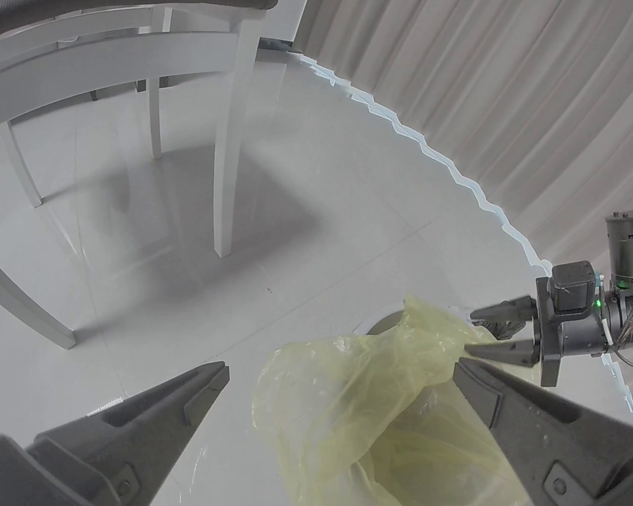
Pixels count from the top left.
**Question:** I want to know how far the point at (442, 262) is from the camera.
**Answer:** 27.5 inches

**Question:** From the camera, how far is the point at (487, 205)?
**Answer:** 42.3 inches

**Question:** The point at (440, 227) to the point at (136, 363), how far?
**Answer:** 35.8 inches

